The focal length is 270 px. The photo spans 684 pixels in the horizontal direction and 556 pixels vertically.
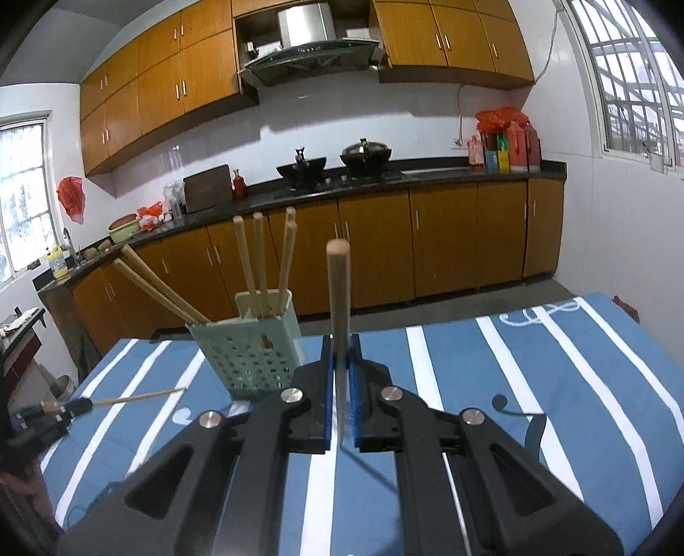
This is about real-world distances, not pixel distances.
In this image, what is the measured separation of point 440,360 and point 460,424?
1.081 ft

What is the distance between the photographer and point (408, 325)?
1.44m

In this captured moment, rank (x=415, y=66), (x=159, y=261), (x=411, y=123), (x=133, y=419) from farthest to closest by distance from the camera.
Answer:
1. (x=411, y=123)
2. (x=159, y=261)
3. (x=415, y=66)
4. (x=133, y=419)

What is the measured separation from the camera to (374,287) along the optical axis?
154.5 cm

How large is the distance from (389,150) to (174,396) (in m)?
1.54

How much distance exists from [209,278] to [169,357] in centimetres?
115.6

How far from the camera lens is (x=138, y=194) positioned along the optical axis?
1.76m

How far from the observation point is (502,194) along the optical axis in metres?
1.29

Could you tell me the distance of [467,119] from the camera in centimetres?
158.1

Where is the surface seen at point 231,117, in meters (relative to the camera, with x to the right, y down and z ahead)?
(-0.815, -1.192, 1.579)

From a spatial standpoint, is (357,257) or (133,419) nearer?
(133,419)

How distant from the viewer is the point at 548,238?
1.38m

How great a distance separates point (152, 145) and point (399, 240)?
2.07 metres

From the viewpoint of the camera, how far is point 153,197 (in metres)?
1.78

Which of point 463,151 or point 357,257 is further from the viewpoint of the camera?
point 463,151

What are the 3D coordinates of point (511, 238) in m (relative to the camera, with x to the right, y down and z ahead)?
(1.053, -0.246, 1.394)

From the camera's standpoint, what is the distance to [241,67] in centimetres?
118.1
